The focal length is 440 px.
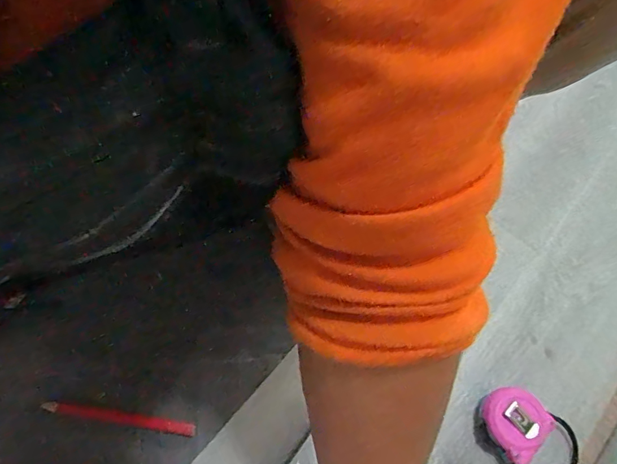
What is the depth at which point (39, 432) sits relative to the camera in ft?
1.43

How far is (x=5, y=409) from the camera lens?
43.7 centimetres

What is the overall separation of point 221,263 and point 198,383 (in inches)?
5.38

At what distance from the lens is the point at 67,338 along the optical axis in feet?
1.58

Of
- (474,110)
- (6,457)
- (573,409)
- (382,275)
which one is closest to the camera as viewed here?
(474,110)

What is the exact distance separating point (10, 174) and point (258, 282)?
0.32 metres

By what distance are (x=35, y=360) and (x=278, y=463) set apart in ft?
0.93

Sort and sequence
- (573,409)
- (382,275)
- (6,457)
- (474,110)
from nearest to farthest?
(474,110) → (382,275) → (6,457) → (573,409)

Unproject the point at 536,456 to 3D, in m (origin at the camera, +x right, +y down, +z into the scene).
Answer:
(0.234, 0.233, 0.438)

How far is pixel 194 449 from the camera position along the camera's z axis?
0.44 meters

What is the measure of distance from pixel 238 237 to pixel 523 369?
0.36 meters

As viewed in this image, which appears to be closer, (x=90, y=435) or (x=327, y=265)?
(x=327, y=265)

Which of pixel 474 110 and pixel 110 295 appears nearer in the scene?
pixel 474 110

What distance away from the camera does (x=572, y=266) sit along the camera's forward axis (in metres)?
0.57

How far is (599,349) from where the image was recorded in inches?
20.27

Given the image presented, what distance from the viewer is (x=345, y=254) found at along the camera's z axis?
0.18 metres

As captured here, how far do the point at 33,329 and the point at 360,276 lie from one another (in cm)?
44.8

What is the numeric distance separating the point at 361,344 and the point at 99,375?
1.283 ft

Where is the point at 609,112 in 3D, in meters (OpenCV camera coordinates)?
(0.463, -0.180, 0.692)

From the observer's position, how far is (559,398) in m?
0.48

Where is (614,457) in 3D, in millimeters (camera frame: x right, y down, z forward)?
(309, 229, 430)

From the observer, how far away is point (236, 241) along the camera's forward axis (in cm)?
51.7

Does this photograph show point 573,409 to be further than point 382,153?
Yes
